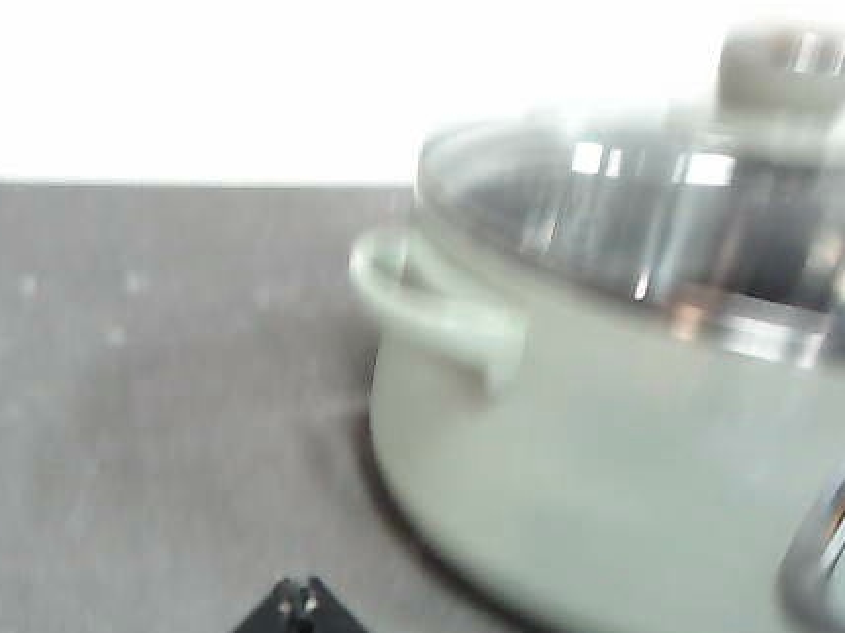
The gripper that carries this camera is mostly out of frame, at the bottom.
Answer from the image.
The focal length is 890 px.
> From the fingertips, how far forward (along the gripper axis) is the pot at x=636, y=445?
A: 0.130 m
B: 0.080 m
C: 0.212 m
A: 0.130 m
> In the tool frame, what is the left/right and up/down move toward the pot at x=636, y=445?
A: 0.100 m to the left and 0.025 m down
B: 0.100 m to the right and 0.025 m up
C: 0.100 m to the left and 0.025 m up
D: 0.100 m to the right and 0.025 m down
D: 0.100 m to the right and 0.025 m down
